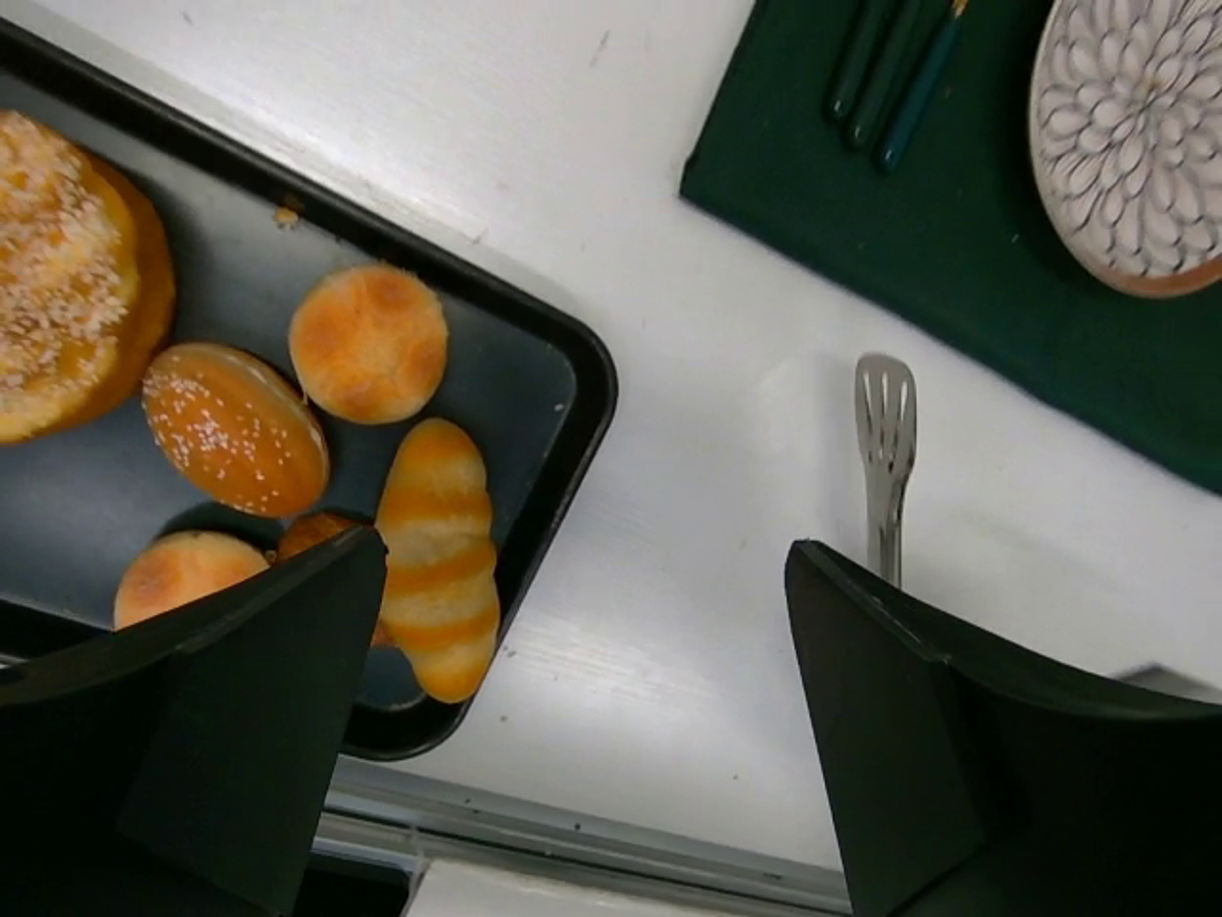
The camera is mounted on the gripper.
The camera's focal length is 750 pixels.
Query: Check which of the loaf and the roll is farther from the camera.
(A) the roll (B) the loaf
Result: A
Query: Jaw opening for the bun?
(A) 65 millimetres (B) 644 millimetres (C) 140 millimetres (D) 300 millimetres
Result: A
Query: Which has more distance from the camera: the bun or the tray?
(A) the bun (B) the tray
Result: B
